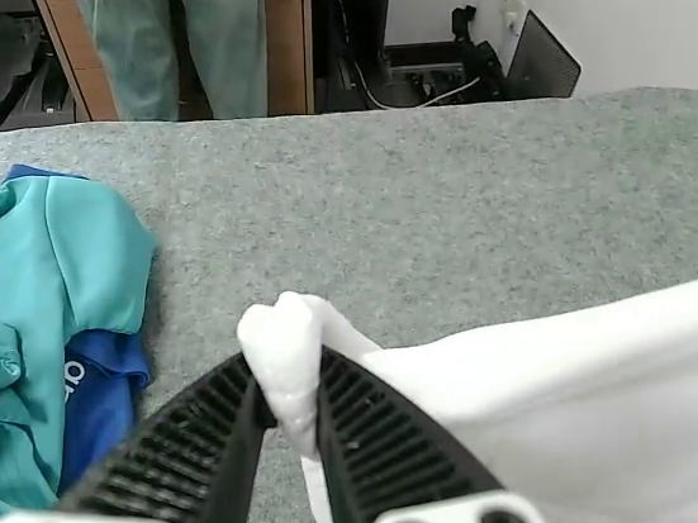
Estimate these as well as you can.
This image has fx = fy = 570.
The nearer to the camera, of point 304,266 and point 518,134, is point 304,266.
Relative to the camera, point 544,207 sits at a depth of 51 cm.
The camera is separated from point 335,361 by 12 cm.
Of the two, point 75,290 and point 302,269, the one nearest the camera is point 75,290.
The distance between the lens and point 219,484 is 9 cm.
